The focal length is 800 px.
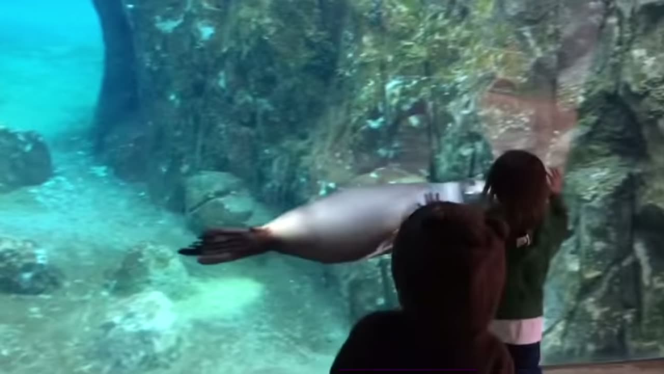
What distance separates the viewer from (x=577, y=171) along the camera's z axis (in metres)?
3.46

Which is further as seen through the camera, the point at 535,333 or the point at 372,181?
the point at 372,181

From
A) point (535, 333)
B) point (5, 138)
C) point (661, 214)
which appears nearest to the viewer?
point (535, 333)

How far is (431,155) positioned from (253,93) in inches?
41.6

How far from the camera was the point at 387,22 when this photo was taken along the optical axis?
3.75 m

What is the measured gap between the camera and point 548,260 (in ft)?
5.93

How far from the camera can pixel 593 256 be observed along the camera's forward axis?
3.45m

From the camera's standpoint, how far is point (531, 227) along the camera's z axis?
67.9 inches

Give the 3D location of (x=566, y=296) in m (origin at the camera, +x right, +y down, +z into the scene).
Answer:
(1.02, 0.48, 3.48)

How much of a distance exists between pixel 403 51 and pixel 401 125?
0.34 m

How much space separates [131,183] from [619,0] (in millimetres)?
2407

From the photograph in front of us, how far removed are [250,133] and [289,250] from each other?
210 centimetres

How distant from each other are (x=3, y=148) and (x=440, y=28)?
86.9 inches

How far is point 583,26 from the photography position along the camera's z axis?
339 centimetres

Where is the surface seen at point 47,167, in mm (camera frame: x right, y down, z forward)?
(-1406, -99, 3957)

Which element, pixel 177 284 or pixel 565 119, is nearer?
pixel 565 119

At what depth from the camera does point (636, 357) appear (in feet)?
10.8

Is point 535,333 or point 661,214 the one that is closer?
point 535,333

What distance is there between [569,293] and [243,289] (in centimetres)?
153

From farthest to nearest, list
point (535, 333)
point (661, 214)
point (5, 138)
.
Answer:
point (5, 138), point (661, 214), point (535, 333)

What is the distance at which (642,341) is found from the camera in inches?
132

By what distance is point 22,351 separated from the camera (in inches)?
137

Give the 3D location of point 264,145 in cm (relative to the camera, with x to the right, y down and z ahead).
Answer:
(-35, -21, 407)
